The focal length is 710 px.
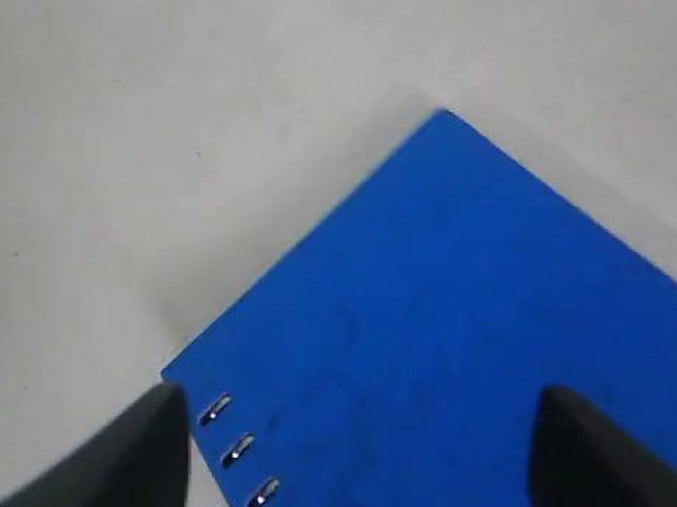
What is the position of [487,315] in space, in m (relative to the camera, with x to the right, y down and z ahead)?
(0.048, 0.020, 0.227)

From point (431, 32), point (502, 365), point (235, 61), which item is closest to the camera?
point (502, 365)

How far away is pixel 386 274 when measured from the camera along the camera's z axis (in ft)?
0.834

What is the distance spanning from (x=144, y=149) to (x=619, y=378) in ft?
0.906

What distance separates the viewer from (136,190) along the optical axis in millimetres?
376

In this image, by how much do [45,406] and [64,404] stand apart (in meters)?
0.013

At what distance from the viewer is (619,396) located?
0.197 m

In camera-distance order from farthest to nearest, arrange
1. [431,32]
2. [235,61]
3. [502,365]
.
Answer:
1. [235,61]
2. [431,32]
3. [502,365]

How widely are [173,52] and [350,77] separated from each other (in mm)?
133

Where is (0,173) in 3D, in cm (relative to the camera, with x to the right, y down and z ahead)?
(-21.1, -5.0, 45.7)

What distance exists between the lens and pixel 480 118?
0.900 feet

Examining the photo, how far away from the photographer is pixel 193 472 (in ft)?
0.946

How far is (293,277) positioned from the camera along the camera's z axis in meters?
0.278

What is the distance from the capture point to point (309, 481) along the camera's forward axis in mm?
239

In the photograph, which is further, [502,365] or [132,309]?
[132,309]

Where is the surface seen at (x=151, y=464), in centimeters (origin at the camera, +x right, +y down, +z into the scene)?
(-2.5, 2.9, 9.9)

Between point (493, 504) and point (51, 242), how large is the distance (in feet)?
0.955

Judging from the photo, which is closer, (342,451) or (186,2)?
(342,451)

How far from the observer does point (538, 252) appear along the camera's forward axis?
22.5 cm

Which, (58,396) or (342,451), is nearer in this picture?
(342,451)

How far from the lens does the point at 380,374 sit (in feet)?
0.787

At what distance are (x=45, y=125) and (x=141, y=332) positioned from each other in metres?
0.187

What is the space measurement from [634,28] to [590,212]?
73 mm
